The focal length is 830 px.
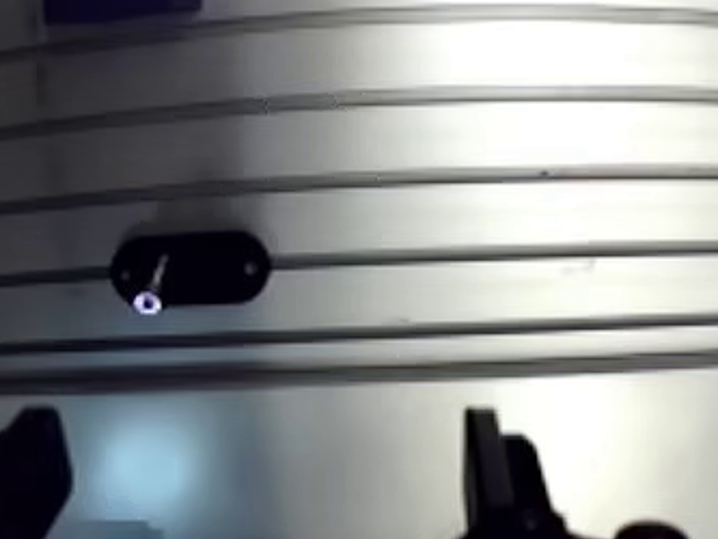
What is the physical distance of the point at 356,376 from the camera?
54.0 cm

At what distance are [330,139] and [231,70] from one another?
2.93 inches

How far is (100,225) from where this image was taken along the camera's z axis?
1.710ft

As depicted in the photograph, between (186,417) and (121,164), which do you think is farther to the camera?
(186,417)

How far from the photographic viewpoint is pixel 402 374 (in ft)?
1.768

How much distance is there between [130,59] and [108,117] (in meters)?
0.041

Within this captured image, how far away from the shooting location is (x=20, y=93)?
497 mm

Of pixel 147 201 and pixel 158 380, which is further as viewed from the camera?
pixel 158 380

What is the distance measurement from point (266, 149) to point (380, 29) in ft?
0.331

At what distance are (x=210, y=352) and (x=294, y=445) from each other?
8.5cm

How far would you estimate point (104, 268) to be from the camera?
534 millimetres

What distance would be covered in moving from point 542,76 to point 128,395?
0.341 meters

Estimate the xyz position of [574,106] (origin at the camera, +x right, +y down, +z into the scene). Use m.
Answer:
(0.130, -0.101, 0.487)

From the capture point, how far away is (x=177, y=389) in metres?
0.543

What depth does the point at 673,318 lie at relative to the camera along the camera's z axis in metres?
0.523

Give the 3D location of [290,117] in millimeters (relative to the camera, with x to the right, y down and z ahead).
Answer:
(-42, -92, 497)

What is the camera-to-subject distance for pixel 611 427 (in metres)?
0.536

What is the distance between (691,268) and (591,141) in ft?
0.358

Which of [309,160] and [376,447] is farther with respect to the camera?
[376,447]

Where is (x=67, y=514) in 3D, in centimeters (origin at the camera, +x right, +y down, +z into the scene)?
(-22.2, 18.1, 57.8)

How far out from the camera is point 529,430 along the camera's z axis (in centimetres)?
53.8
